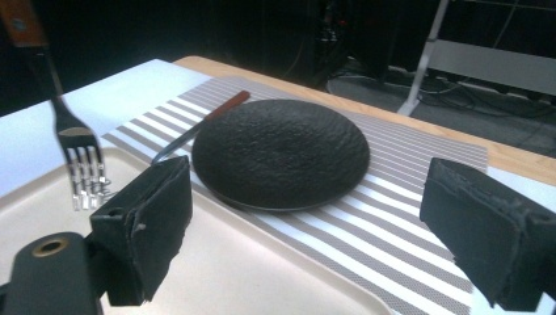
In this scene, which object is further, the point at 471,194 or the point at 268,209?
the point at 268,209

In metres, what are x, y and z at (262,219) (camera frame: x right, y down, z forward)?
(-0.014, 0.062, 0.282)

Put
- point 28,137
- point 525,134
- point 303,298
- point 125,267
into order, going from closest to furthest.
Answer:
point 125,267 → point 303,298 → point 28,137 → point 525,134

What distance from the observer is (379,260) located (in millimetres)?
249

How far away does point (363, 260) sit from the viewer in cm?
24.9

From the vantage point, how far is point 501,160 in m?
0.381

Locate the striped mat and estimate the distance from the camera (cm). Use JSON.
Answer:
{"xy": [407, 197], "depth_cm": 30.5}

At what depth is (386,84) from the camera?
74.70 inches

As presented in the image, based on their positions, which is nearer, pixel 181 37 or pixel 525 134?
pixel 181 37

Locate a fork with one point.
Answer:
(78, 158)

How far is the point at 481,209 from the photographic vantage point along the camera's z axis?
69 mm

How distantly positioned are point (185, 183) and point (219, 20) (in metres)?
1.616

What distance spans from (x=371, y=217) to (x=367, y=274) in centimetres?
6.3

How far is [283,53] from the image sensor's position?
5.165ft

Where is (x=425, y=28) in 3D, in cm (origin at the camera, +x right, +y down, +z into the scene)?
(89.9, -78.3, 172.0)

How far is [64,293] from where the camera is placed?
4.7cm

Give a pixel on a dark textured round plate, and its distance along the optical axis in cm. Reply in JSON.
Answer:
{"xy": [281, 152], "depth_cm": 35.0}

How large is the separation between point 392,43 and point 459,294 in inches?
59.85

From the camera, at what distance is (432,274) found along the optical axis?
0.783 feet

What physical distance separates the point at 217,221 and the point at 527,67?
64.18 inches
